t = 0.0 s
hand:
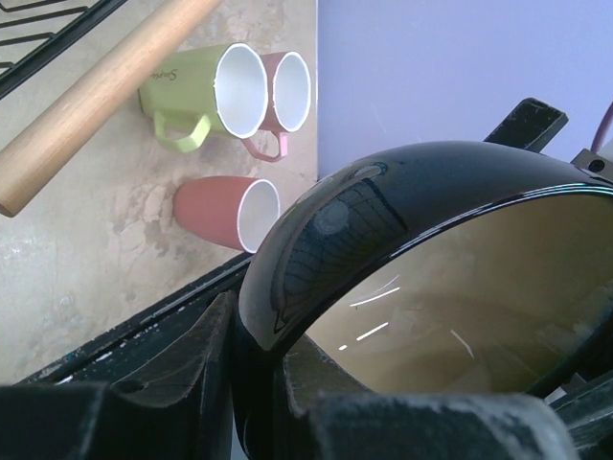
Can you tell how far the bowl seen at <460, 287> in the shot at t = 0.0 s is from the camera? Roughly 0.165 m from the viewpoint.
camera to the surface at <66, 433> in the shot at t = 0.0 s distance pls Estimated at 0.029 m.
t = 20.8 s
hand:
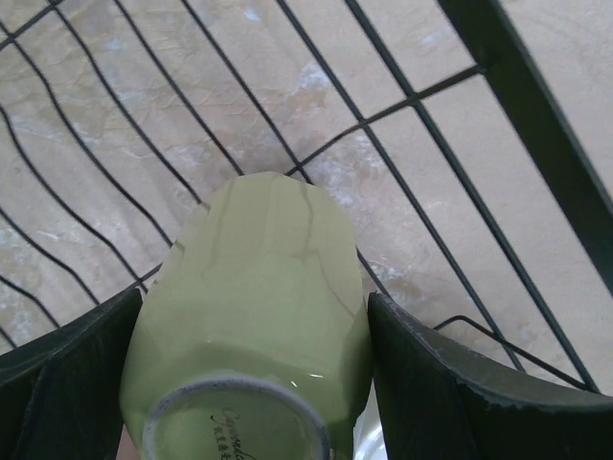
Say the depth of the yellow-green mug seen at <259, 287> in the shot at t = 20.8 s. Looks like 0.114 m.
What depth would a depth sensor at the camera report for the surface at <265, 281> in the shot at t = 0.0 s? Somewhere near 0.098 m.
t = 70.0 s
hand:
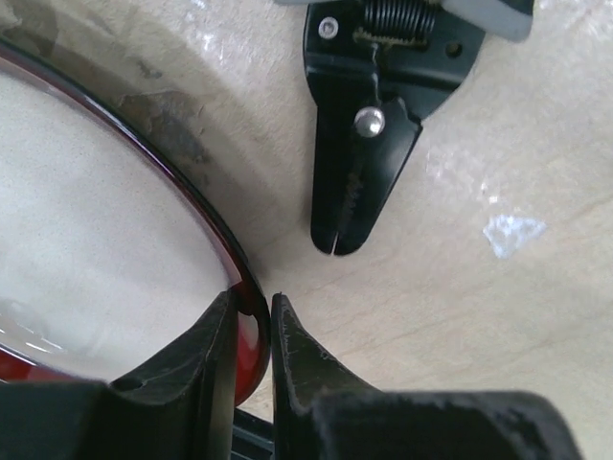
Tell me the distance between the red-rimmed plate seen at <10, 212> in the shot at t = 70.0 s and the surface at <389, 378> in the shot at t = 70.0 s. ~0.175 m
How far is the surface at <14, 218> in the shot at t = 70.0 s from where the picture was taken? I'd say 0.149 m.
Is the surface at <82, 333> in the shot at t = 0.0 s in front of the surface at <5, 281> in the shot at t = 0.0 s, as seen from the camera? nope
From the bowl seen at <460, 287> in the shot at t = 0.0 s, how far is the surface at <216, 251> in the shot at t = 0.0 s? Roughly 0.432 m in a straight line.
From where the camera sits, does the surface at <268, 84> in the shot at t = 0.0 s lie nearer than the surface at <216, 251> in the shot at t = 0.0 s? yep
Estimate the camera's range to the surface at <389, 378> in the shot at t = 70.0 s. 0.195 m from the camera.
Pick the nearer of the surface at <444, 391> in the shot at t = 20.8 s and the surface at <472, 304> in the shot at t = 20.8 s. It looks like the surface at <444, 391> in the shot at t = 20.8 s is nearer.
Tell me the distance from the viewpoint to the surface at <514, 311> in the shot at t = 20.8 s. The camera is 0.259 m from the surface at <514, 311> in the shot at t = 20.8 s.
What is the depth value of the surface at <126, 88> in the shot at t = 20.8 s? Somewhere near 0.219 m.
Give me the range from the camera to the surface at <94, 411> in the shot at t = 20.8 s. 0.101 m or so.
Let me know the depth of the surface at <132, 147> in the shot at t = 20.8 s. 0.224 m.
